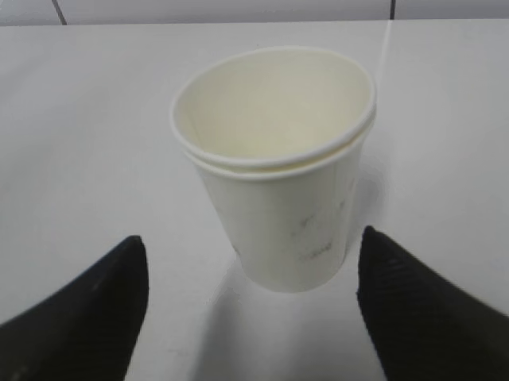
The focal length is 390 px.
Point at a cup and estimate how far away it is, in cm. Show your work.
Location: (273, 123)
Endpoints: (246, 53), (344, 246)
Size in pixels = sqrt((344 - 246)**2 + (246 - 53)**2) = 216 px
True size ~ 9.4 cm
Distance from the camera = focal length * true size / size in pixels = 390 * 9.4 / 216 = 17.0 cm
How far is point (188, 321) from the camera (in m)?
0.174
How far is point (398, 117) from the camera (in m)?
0.260
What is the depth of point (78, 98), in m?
0.352
